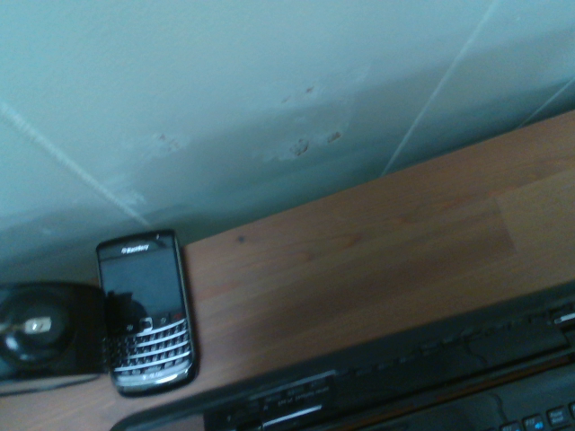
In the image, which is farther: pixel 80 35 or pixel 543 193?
pixel 543 193

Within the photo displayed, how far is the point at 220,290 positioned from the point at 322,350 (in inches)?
3.37

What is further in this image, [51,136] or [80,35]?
[51,136]

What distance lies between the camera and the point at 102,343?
0.354 m

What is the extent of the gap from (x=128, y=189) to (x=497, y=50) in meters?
0.248

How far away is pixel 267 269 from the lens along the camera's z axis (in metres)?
0.401

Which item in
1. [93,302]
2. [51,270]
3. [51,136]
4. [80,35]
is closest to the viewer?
[80,35]

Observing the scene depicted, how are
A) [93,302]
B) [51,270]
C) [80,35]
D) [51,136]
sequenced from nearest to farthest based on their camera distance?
[80,35] → [51,136] → [93,302] → [51,270]

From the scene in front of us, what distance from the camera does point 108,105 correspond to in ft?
0.791

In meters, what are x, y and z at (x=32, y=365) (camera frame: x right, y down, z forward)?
(-0.140, 0.085, 0.301)

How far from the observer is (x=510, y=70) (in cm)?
38.9

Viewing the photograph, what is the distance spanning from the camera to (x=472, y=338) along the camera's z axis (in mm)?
391

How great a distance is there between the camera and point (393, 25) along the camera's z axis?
0.867 ft

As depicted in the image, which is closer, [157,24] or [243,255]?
[157,24]

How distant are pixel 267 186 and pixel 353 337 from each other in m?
0.141

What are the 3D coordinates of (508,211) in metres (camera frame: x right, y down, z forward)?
(0.167, 0.001, 0.415)

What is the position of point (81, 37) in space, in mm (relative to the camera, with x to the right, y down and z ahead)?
(-72, -61, 192)

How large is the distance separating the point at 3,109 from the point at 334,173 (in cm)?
31.1

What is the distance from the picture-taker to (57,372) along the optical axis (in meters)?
0.311

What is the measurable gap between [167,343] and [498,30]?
28.9cm

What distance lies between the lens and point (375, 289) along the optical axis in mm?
401

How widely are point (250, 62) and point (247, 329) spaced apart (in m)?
0.210

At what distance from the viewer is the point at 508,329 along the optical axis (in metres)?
0.393
